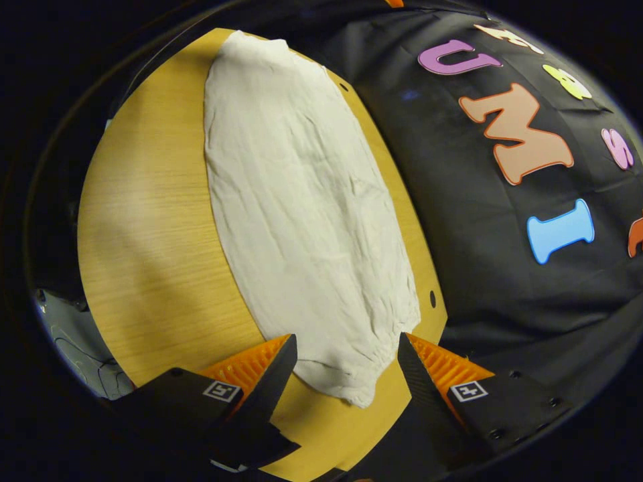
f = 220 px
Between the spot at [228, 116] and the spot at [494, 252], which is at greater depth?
the spot at [494, 252]
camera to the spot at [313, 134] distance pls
29.8 cm
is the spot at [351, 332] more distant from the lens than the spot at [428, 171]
no
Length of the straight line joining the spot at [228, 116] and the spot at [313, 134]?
14.5 cm
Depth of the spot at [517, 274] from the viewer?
45.8 cm
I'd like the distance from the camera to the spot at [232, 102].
19.6 cm
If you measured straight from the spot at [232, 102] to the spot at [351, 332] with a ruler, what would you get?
35.3 cm
